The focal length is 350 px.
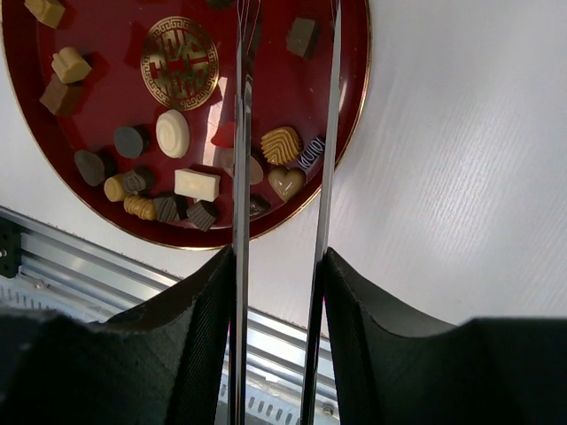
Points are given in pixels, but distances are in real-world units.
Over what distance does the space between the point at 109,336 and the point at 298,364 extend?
1.074 ft

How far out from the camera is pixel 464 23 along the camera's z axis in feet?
0.726

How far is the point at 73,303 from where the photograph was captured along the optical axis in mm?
396

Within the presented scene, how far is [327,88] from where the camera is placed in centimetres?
25.2

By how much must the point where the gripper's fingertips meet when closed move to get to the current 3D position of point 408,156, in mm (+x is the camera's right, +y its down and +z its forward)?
(94, -59, 106)

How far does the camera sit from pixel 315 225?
29.0cm

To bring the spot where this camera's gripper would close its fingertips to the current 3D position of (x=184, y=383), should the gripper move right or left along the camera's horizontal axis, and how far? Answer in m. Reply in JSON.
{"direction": "left", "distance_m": 0.017}

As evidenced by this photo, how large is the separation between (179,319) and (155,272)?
0.998 ft

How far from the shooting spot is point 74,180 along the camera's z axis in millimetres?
314

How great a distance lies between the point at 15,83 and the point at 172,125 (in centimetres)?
14.6

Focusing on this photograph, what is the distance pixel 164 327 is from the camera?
60mm

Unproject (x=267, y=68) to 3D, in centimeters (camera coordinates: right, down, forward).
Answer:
(-1.3, -10.7, 25.8)

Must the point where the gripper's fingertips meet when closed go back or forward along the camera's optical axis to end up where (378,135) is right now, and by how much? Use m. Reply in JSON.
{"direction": "forward", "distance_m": 0.106}

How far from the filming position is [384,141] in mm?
256

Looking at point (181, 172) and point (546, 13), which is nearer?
point (546, 13)

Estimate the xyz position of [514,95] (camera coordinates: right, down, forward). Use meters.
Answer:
(0.151, -0.077, 0.226)

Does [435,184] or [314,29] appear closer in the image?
[314,29]

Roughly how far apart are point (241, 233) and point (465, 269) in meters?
0.208

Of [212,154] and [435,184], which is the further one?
[212,154]

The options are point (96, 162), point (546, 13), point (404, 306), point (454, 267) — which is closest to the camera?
point (404, 306)

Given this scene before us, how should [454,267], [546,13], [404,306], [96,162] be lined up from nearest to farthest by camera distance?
[404,306] → [546,13] → [454,267] → [96,162]

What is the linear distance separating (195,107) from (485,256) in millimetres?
256

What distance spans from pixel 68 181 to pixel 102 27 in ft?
0.444

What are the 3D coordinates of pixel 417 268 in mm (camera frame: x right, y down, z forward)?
(107, 46, 280)

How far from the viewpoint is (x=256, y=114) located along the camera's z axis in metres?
0.270

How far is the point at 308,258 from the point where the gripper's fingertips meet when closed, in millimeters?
156

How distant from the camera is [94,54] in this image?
0.953 ft
